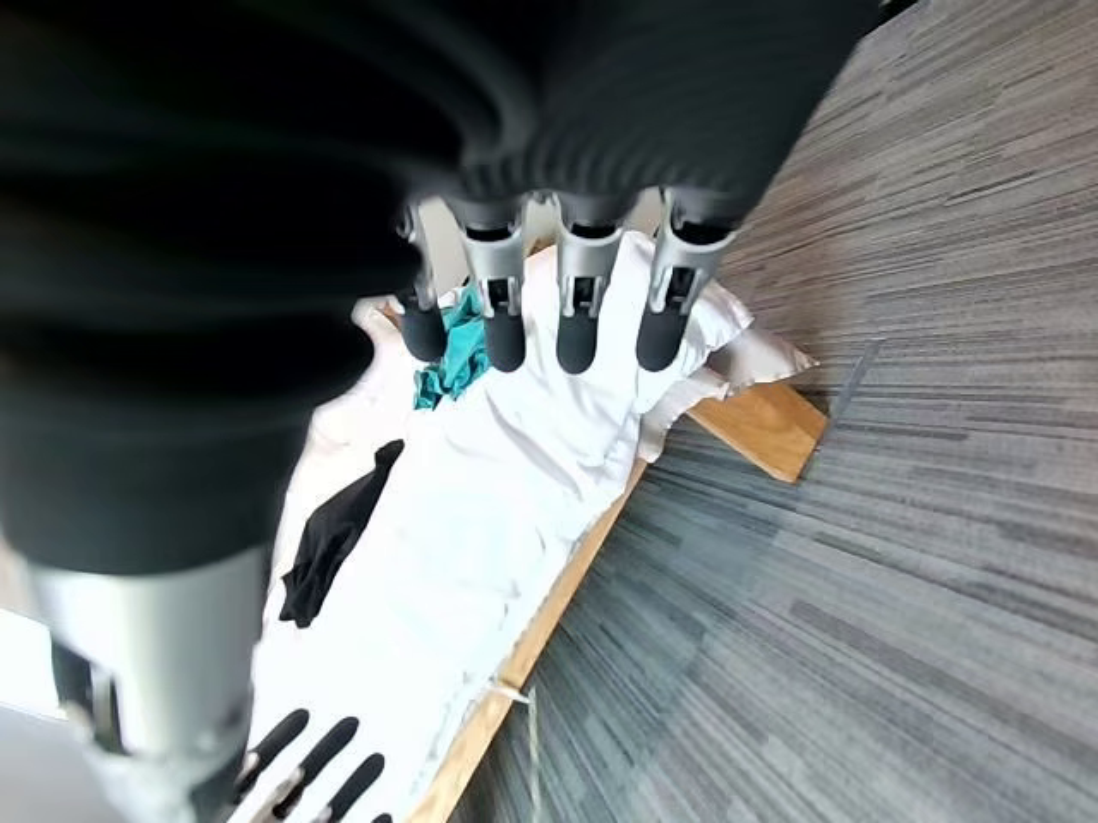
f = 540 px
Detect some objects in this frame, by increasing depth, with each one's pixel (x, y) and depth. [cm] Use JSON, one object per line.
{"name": "black cloth", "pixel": [333, 530], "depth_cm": 81.5}
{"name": "wooden bed frame", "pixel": [772, 426], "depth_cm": 88.8}

